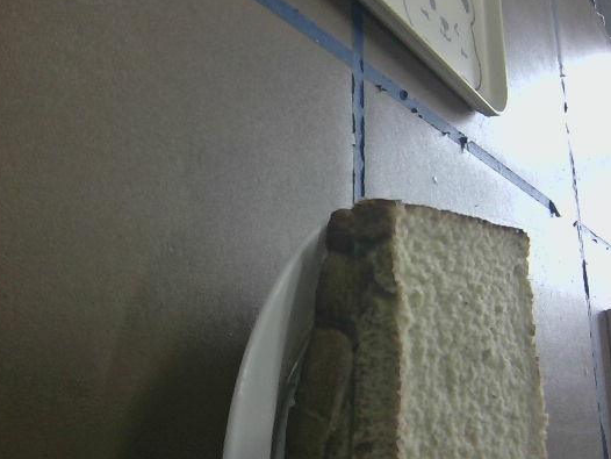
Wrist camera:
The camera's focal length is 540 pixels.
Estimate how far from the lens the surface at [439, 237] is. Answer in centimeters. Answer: Its depth is about 18 centimeters.
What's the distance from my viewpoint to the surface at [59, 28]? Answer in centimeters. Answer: The surface at [59, 28] sits about 16 centimeters away.
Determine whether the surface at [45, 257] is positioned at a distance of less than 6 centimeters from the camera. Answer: No
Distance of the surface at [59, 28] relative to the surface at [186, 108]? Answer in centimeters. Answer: I get 5 centimeters.
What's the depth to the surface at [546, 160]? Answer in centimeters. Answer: Estimated at 52 centimeters.
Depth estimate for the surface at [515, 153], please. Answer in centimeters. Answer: I'd say 45 centimeters.
